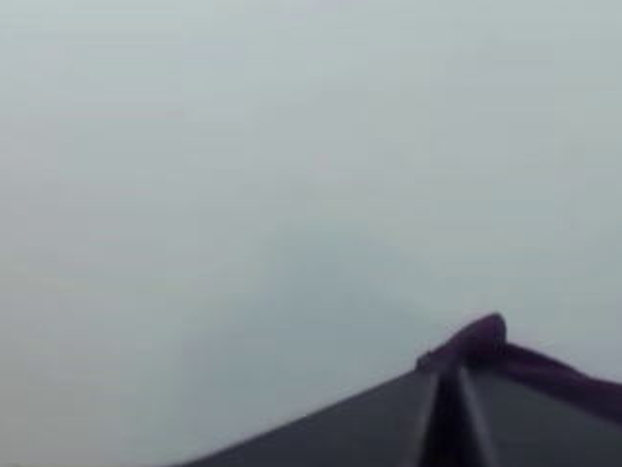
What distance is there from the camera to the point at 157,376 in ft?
1.489

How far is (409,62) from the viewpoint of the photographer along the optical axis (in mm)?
353

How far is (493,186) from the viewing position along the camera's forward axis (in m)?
0.359

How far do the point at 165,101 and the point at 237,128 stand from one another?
50 millimetres

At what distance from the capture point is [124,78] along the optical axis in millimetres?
400

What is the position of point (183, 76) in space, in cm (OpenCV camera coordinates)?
(-7.9, -9.2, 39.0)

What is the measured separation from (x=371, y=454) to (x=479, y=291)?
324 mm

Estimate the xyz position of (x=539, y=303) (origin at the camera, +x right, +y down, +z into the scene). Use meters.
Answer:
(0.131, 0.041, 0.369)

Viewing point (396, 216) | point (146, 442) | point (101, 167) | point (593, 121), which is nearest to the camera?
point (593, 121)

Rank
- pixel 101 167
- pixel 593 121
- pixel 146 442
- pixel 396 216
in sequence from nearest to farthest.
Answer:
pixel 593 121
pixel 396 216
pixel 101 167
pixel 146 442

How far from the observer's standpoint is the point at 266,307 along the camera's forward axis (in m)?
0.416

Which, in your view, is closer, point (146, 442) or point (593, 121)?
point (593, 121)

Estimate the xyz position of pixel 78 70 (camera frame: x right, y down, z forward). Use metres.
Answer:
(-0.154, -0.102, 0.407)

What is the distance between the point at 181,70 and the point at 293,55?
7.1 cm

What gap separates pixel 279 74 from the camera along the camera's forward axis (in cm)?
37.4

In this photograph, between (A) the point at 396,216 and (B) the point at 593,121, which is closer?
(B) the point at 593,121

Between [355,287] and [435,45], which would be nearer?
[435,45]

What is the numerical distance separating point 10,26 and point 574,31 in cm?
36.1

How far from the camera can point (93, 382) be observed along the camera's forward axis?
18.60 inches

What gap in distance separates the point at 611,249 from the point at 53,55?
1.209 feet

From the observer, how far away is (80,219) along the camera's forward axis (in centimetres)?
43.7

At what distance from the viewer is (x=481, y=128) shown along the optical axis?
352mm

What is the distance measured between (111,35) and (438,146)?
0.214 m
